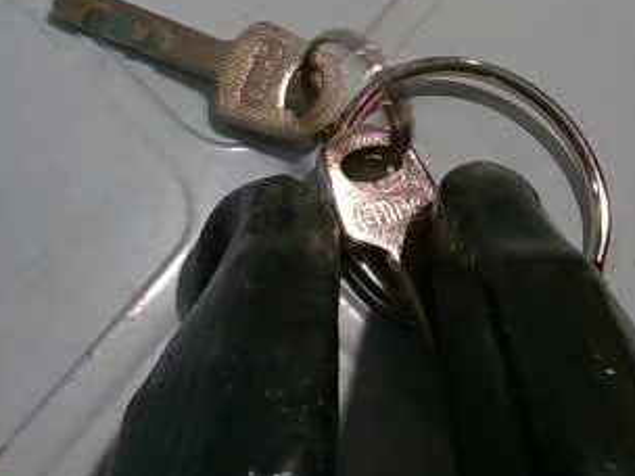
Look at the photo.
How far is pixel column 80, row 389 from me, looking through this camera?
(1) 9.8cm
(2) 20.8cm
1

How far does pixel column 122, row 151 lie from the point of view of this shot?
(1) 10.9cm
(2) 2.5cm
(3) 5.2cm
1

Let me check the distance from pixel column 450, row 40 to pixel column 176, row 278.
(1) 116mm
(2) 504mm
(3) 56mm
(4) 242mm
3

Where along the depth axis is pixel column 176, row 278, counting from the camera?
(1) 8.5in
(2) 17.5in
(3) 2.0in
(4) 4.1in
4

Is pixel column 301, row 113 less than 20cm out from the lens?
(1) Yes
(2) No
1

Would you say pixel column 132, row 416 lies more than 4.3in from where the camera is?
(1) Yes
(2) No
2

